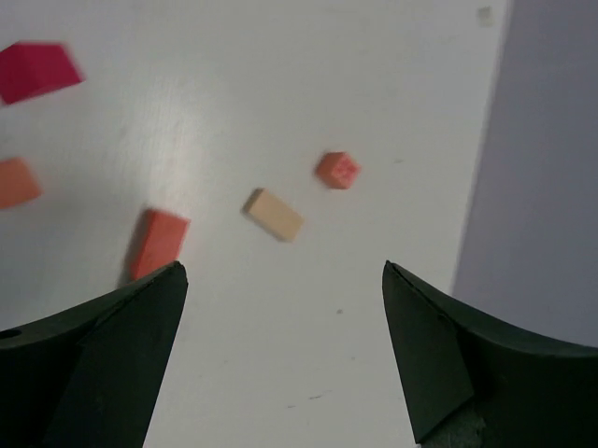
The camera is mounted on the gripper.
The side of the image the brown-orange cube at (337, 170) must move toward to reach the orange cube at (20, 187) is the left.
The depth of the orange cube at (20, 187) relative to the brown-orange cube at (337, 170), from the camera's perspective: closer.
